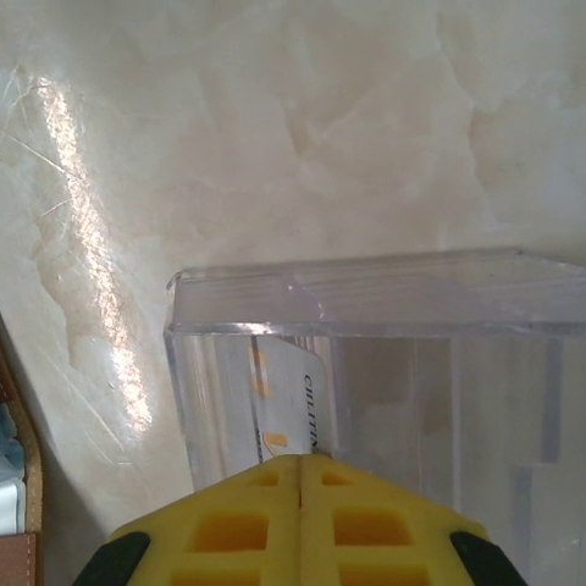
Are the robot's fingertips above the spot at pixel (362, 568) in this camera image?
Yes.
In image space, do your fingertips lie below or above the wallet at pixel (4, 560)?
Above.
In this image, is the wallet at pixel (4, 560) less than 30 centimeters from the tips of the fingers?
Yes.
